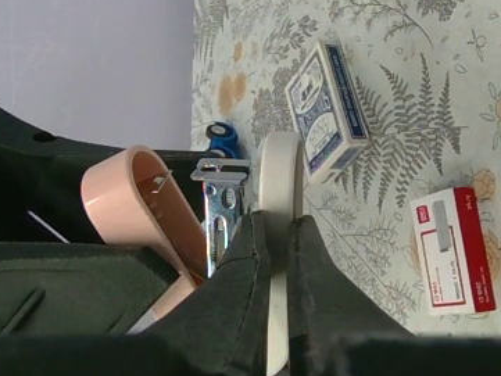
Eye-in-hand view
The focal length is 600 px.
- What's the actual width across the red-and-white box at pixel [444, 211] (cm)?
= 3.9
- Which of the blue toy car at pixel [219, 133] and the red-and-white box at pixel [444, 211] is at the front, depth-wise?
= red-and-white box
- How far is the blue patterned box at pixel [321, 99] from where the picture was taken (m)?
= 0.446
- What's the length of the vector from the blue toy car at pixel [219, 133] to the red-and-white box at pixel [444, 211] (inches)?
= 13.3
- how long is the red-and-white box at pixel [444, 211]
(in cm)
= 6.6
